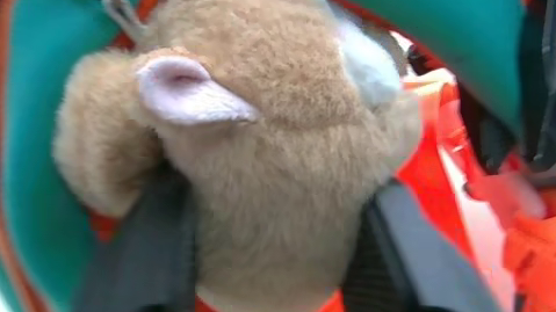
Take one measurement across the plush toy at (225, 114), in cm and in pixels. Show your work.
Real size ≈ 5.0 cm
Opposite edges: (138, 43), (358, 224)
Size in the image = √((358 - 138)² + (224 - 43)²) = 285 px
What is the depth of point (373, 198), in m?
0.074
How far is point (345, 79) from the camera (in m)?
0.076
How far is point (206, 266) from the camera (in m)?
0.079
